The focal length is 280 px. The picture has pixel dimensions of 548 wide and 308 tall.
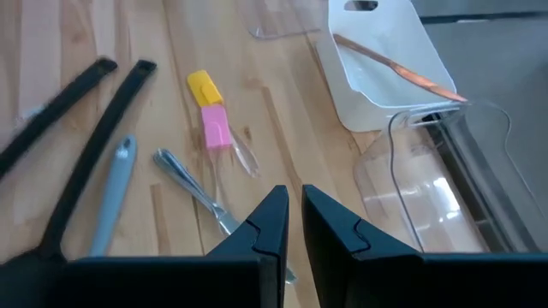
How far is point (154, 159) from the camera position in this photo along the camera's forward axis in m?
0.33

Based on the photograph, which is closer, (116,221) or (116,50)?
(116,221)

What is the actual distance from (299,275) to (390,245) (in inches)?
10.83

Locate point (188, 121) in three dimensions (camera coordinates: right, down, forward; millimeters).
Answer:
(-107, -39, 359)

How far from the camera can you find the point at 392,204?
14.52 inches

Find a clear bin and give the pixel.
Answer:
(428, 201)

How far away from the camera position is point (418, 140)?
1.372ft

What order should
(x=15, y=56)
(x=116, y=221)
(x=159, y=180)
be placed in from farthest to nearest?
(x=15, y=56), (x=159, y=180), (x=116, y=221)

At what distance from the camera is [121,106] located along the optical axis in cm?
32.9

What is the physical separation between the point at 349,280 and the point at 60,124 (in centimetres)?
38.1

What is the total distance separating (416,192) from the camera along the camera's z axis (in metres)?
0.38

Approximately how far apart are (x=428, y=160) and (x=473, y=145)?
64 mm

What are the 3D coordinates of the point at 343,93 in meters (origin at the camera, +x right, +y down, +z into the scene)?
(0.097, -0.079, 0.377)

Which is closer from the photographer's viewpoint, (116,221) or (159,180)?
(116,221)

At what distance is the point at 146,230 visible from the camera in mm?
300

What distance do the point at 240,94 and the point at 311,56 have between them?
0.454 ft

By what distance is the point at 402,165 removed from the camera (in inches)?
15.58

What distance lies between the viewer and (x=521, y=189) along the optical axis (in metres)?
0.38
